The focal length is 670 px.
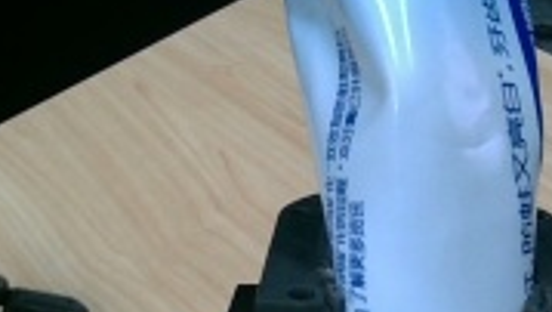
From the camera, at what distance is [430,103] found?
8.0cm

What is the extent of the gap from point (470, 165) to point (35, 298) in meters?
0.32

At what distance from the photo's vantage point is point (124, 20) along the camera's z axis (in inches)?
32.97

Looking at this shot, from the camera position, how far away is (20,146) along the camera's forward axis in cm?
49.9

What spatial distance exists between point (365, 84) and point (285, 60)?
1.453 ft

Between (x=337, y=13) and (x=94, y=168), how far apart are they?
40.3cm

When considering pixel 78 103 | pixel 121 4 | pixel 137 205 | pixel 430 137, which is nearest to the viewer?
pixel 430 137

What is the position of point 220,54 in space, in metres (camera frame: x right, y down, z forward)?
(-0.041, -0.078, 0.543)

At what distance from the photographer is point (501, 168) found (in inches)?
3.12

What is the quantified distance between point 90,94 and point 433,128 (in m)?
0.48

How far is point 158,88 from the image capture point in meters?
0.52

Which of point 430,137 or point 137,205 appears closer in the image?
point 430,137

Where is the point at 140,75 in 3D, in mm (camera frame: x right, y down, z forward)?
(-102, -60, 537)

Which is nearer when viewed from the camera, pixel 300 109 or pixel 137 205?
pixel 137 205

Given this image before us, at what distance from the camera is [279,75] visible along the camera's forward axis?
0.51m

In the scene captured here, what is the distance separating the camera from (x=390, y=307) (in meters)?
0.08

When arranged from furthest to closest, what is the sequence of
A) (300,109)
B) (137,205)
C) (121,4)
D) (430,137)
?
(121,4)
(300,109)
(137,205)
(430,137)

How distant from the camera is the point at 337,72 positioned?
0.295 feet

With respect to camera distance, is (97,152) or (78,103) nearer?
(97,152)

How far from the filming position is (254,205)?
41.9cm

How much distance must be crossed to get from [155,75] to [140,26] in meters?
0.34

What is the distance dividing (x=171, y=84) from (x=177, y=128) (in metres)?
0.05

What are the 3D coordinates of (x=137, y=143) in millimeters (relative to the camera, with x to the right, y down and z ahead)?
(-94, -7, 480)
